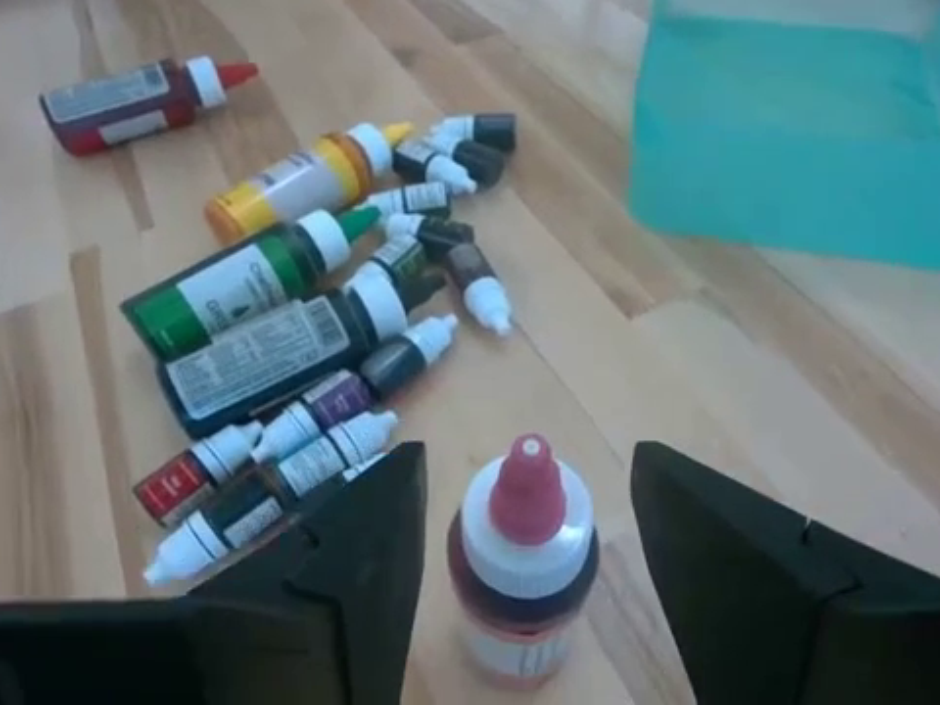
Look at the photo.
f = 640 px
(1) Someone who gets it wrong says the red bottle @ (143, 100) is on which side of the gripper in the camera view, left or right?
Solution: right
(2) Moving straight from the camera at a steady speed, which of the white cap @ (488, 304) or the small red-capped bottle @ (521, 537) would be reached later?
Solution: the white cap
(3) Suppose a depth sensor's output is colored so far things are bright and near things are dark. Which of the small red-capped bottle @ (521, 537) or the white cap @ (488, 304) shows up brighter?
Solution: the white cap
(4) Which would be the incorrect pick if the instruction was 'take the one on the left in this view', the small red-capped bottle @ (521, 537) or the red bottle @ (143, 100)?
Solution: the small red-capped bottle
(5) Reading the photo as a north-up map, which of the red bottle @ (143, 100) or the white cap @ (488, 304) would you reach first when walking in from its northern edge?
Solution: the red bottle
